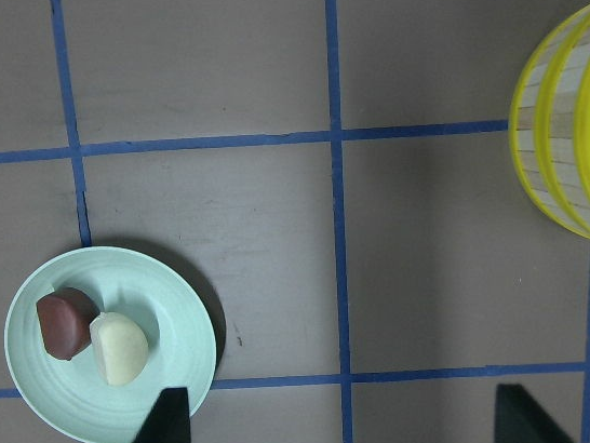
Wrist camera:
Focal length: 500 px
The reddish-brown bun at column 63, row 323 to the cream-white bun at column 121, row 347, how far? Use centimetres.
Approximately 5.8 centimetres
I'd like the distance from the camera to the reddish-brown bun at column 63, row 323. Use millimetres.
Approximately 454 millimetres
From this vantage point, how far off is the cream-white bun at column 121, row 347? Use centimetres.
Approximately 45.1 centimetres
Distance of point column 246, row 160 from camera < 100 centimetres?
Yes
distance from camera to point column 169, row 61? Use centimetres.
Approximately 45.0 centimetres
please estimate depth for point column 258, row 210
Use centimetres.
Approximately 47.2 centimetres
